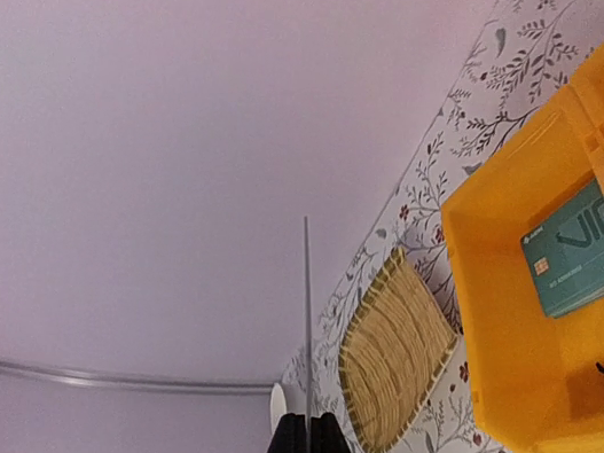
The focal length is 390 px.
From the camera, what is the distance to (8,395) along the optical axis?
68.1 cm

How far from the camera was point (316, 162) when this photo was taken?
0.42m

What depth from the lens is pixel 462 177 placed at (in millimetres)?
341

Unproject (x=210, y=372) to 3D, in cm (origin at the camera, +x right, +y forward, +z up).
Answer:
(-21.7, 86.7, -34.4)

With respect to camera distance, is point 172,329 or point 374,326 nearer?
point 374,326

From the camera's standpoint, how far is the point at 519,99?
0.888 ft

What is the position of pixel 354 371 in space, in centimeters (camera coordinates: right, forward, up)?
(6.5, 46.1, -17.9)

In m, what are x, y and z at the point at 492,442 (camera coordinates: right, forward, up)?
(0.152, 0.255, -0.172)

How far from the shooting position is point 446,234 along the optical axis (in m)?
0.23

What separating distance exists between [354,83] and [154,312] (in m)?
0.51

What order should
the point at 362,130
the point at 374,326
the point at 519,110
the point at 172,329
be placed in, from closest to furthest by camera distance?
the point at 519,110 < the point at 362,130 < the point at 374,326 < the point at 172,329

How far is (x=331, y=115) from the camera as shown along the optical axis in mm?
379

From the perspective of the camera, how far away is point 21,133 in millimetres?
339

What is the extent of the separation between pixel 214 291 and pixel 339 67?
1.327 ft

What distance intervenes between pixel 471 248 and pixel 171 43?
0.939 ft

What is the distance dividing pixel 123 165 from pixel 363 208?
0.29 meters

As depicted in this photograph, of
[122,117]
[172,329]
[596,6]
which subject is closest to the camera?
[596,6]

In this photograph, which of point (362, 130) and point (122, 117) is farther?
point (362, 130)

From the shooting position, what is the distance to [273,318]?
691 millimetres

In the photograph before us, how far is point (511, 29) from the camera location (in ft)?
0.90

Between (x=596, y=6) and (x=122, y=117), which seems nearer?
(x=596, y=6)

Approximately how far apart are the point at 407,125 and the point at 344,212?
14.4 centimetres

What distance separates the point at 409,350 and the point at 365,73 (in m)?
0.28
